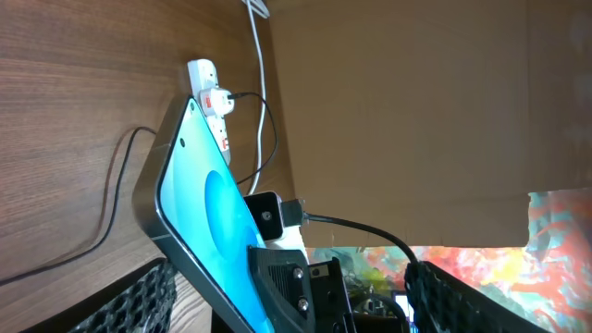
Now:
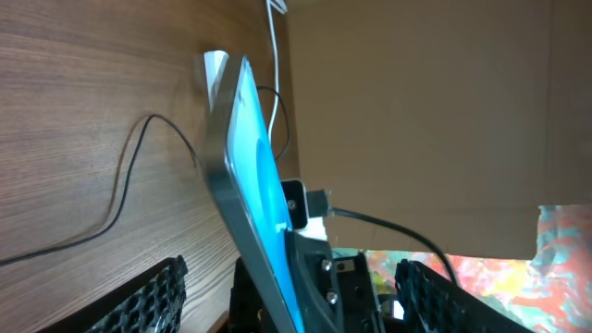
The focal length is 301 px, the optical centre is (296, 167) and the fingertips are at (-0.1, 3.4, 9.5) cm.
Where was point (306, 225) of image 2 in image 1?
[282, 234]
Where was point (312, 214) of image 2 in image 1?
[287, 223]
